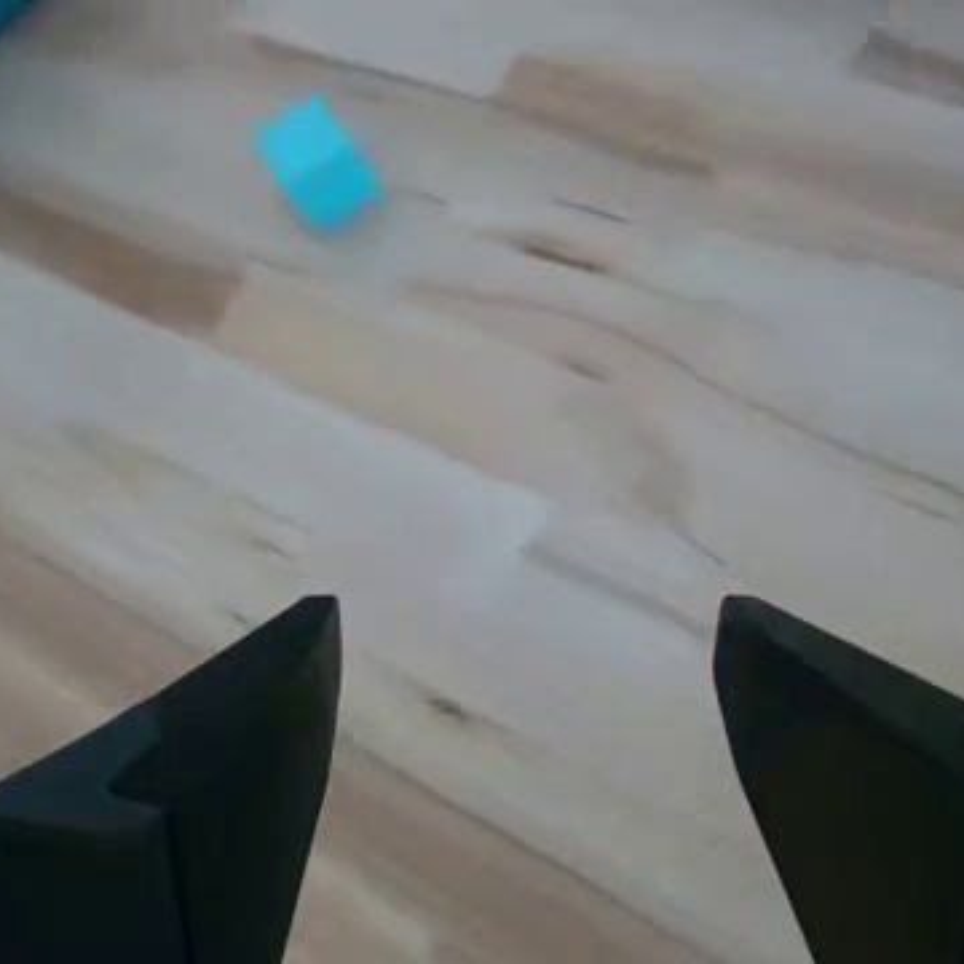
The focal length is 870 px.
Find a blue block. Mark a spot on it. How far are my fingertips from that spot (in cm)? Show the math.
Where the fingertips would meet: at (534, 642), depth ~ 10.9 cm
Blue block: at (311, 156), depth ~ 30.6 cm
Ahead = object depth - fingertip depth = 30.6 - 10.9 = 19.7 cm
Right of the fingertips ~ -5.9 cm
Down from the fingertips ~ -13.7 cm
Total distance = sqrt(ahead**2 + right**2 + down**2) = sqrt(19.7**2 + (-5.9)**2 + (-13.7)**2) = 24.7 cm
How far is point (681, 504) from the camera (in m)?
0.270
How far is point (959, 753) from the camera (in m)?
0.066
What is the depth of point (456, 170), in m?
0.325
